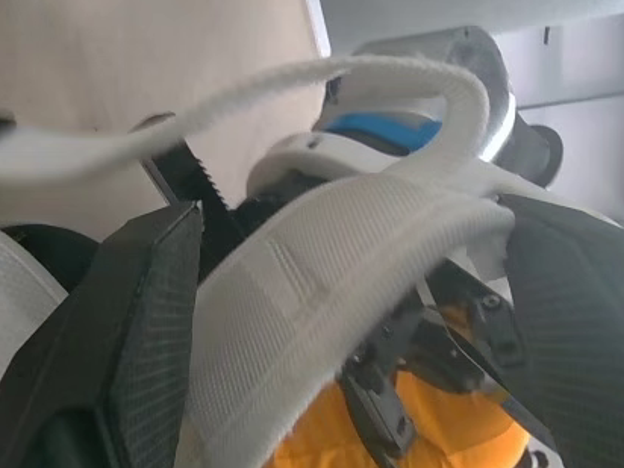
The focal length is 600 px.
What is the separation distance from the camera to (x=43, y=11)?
16.2 cm

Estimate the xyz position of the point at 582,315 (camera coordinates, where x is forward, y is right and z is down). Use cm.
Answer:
(7.4, 3.3, 1.0)

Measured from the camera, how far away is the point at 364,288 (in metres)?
0.089

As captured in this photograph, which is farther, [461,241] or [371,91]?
[371,91]

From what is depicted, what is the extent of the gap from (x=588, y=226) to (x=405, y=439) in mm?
128

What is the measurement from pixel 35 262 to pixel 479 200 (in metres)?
0.079

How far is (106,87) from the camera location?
19.3cm

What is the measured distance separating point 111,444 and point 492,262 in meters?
0.063

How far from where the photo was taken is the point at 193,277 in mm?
99

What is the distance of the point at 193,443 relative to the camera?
90 millimetres

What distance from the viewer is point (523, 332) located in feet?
0.296

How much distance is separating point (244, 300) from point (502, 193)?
0.045 m

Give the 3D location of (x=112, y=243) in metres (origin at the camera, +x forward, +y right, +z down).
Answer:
(0.085, -0.028, 0.001)

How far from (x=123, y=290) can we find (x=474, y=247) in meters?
0.053

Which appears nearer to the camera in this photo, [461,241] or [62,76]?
[461,241]

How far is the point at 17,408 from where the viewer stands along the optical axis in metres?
0.061

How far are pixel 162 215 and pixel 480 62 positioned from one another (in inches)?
5.76

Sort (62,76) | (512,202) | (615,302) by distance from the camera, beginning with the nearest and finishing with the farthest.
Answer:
(615,302)
(512,202)
(62,76)

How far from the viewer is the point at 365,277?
0.089m

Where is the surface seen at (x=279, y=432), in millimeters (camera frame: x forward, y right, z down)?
(85, -5, 27)

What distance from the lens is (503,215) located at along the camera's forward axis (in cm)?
9.2

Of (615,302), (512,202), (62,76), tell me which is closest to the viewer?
(615,302)

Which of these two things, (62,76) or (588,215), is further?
(62,76)
